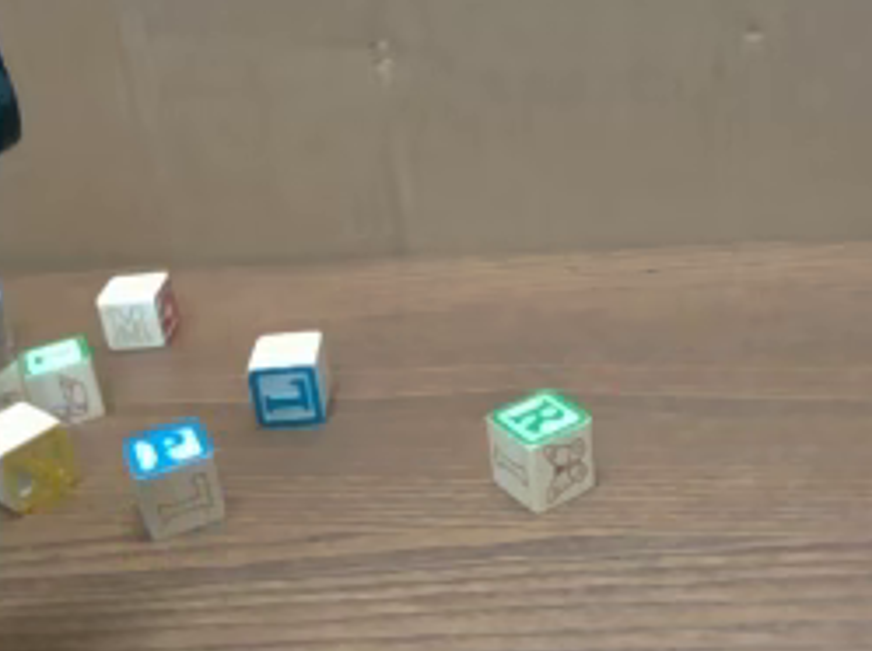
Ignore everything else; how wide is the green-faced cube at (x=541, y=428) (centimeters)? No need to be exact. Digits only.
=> 4
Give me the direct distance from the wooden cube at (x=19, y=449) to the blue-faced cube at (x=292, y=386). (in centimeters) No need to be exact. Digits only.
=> 11
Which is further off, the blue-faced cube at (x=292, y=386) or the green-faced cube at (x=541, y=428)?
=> blue-faced cube
